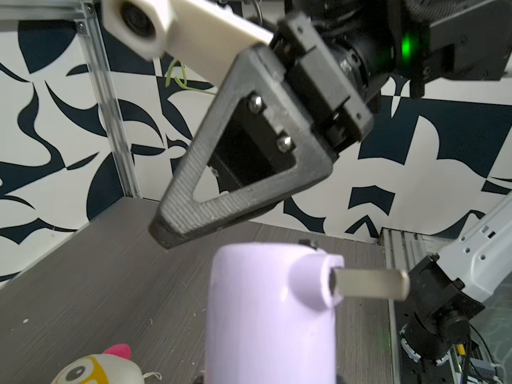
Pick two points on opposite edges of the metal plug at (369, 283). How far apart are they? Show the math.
Actual size ~ 1.6 cm
Endpoints: (334, 282), (409, 285)
Size in pixels = sqrt((409 - 334)**2 + (285 - 282)**2) = 75 px
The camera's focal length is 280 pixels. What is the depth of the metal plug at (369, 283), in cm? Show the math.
Distance from the camera = focal length * actual size / size in pixels = 280 * 1.6 / 75 = 6.0 cm
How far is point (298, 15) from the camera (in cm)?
13.3
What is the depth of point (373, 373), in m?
0.427
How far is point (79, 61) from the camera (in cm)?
65.7
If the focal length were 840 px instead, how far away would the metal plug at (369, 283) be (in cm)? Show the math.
Distance from the camera = focal length * actual size / size in pixels = 840 * 1.6 / 75 = 17.9 cm
